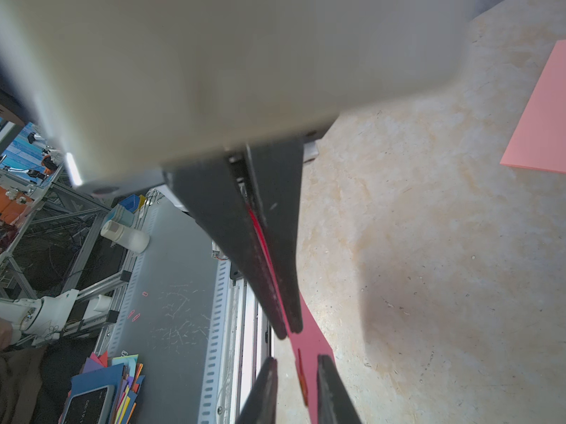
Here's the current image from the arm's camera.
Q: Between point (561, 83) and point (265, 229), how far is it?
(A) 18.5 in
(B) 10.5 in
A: (A)
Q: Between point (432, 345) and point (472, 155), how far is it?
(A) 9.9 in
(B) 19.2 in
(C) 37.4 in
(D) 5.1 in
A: (A)
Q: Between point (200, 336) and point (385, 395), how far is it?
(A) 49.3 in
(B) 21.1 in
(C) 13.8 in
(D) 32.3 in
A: (C)
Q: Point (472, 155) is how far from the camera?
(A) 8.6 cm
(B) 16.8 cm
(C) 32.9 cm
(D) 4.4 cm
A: (C)
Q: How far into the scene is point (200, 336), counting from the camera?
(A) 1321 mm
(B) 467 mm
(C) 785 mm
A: (B)
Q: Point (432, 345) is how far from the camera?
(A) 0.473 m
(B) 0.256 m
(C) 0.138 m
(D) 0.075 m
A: (B)
